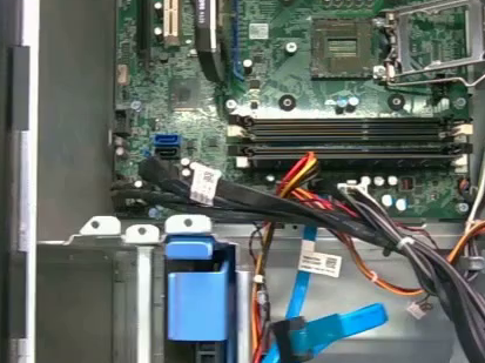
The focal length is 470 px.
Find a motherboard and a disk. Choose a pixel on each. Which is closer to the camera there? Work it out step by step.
Motherboard: at (356, 72), depth ≈ 31.9 cm
Disk: at (189, 295), depth ≈ 17.7 cm
Comparison: 17.7 < 31.9
Answer: disk
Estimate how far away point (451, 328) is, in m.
0.329
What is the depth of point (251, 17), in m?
0.324
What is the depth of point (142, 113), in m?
0.322
